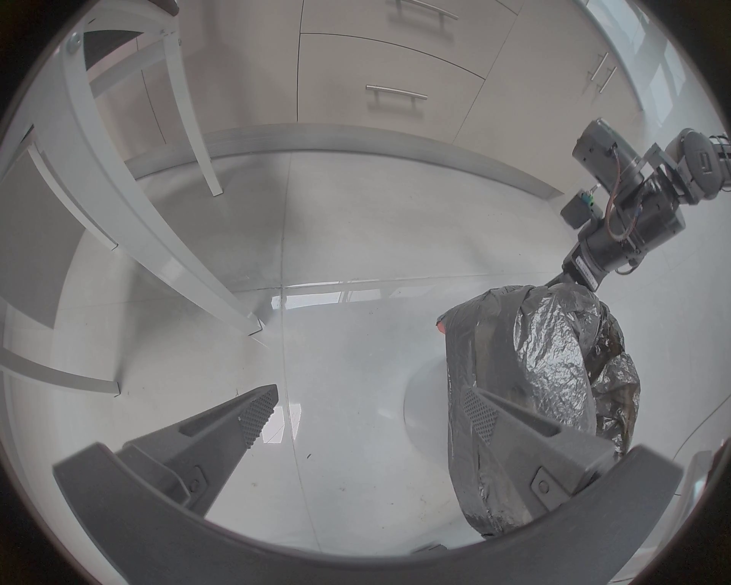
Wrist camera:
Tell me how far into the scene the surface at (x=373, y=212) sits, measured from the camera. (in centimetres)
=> Roughly 45.0 centimetres.
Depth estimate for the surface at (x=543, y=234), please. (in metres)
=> Depth: 0.632 metres.
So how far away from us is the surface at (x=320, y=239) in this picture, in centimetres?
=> The camera is 39.0 centimetres from the surface at (x=320, y=239).
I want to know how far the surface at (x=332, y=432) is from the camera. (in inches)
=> Looks like 10.1 inches.
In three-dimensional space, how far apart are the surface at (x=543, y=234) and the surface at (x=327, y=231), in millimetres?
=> About 862 millimetres.
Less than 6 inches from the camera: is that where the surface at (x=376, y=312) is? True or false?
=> false
